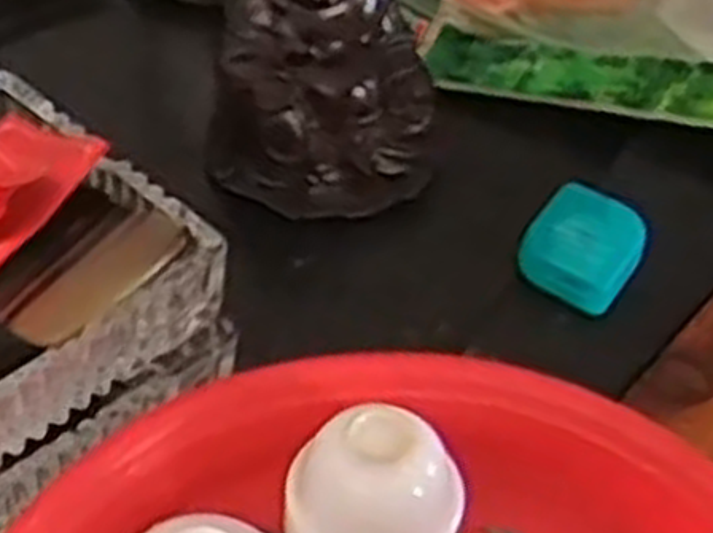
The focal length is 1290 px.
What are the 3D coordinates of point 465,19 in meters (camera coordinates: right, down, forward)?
(0.049, -0.110, 0.579)

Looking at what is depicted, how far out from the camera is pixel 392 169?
51.6cm

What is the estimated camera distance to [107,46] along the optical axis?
60.8 centimetres

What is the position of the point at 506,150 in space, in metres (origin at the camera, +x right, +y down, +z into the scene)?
(0.066, -0.051, 0.564)

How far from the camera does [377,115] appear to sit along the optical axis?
0.509m

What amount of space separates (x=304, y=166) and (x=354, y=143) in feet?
0.071

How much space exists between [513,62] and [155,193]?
0.220m

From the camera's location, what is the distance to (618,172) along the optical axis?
0.543 metres

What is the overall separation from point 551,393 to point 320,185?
0.142 m

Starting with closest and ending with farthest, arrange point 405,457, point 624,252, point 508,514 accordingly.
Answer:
point 405,457 → point 508,514 → point 624,252

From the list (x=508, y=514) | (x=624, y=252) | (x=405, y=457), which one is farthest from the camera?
(x=624, y=252)

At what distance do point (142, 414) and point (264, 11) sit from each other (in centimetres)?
17.4

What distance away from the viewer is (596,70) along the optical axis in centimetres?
55.9

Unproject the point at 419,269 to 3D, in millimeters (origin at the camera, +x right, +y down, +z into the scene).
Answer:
(26, 1, 528)

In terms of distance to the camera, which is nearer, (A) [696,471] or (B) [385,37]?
(A) [696,471]

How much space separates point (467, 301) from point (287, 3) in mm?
145

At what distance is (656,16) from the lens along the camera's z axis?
569 millimetres

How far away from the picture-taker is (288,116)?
48.9cm

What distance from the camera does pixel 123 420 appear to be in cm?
40.8

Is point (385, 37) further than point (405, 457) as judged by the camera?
Yes

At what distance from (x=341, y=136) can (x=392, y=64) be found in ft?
0.118

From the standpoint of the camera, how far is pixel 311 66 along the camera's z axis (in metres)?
0.501

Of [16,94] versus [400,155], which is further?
[400,155]
